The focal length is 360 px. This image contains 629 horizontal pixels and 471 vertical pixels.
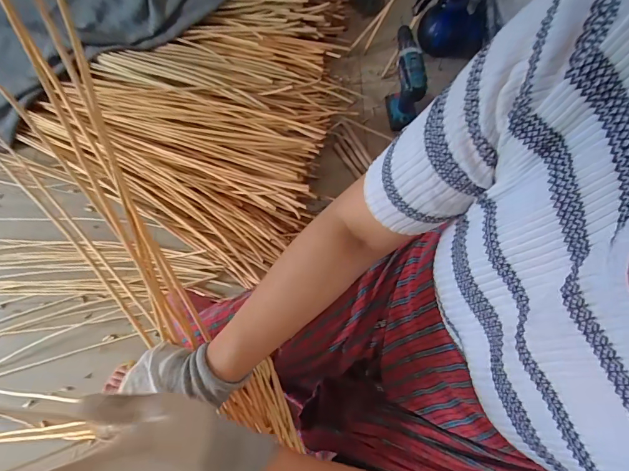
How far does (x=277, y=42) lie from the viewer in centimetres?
101.8

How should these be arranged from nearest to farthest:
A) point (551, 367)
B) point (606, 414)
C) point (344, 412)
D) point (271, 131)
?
point (606, 414), point (551, 367), point (344, 412), point (271, 131)

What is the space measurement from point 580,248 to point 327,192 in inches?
29.71

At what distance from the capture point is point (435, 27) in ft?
3.101

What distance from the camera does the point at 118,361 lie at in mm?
928

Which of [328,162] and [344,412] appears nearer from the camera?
[344,412]

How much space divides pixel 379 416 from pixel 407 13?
1.042 m

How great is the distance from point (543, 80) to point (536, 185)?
0.062 m

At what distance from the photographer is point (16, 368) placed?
89.1cm

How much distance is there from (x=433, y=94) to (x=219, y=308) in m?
0.892

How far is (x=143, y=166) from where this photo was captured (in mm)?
958

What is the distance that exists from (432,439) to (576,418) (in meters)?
0.299

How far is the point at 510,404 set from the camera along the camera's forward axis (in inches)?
10.96

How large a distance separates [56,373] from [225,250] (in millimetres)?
510

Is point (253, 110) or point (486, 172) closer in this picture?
point (486, 172)

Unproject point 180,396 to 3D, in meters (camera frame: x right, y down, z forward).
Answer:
(-0.120, 0.144, 0.320)

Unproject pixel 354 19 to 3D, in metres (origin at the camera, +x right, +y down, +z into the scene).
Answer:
(0.116, -0.633, 1.054)

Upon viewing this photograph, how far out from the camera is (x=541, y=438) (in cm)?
25.7

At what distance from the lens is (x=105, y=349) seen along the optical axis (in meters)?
0.919

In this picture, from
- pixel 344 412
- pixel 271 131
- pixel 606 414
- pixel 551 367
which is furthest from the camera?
pixel 271 131

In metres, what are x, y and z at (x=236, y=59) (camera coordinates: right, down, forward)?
(-0.222, -0.500, 1.020)

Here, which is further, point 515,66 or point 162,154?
point 162,154

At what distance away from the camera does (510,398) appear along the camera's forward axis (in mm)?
278
